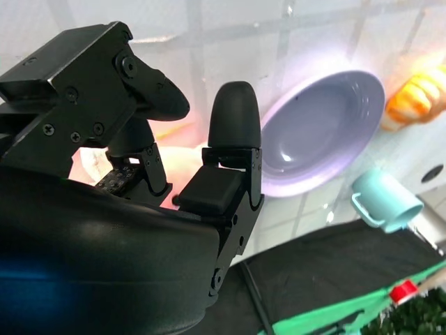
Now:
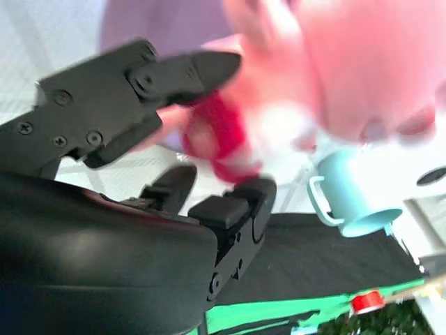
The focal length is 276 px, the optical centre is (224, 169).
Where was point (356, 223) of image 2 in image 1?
[393, 220]
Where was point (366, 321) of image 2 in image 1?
[399, 322]
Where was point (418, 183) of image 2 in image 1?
[422, 181]
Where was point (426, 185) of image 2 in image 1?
[428, 182]
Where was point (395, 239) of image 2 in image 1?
[411, 230]
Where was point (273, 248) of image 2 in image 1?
[312, 261]
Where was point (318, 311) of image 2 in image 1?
[363, 310]
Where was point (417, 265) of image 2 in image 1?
[436, 249]
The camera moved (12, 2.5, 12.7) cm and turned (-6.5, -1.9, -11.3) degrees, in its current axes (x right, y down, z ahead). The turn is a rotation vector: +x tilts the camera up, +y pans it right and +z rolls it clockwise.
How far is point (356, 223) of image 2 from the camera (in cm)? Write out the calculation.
Same point in image 1: (393, 220)
Lens distortion: small
With the camera's turn undone = (393, 220) rotated by (6.5, 1.9, 11.3) degrees = (392, 222)
Shift in x = 392 - 356 = 36 px
Pixels from centre = 392 - 224 = 168 px
Depth = (focal length * move right - pixels from centre * move ahead) / shift = (276 * 12 - 168 * 12.7) / 36 = (3312 - 2133.6) / 36 = 1178.4 / 36 = 32.7 cm
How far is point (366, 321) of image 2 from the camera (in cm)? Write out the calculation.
Same point in image 1: (399, 322)
Lens distortion: small
With the camera's turn undone = (399, 322) rotated by (6.5, 1.9, 11.3) degrees = (372, 316)
Shift in x = 372 - 366 = 6 px, too small to triangulate
Depth by eye ≈ 275.5 cm
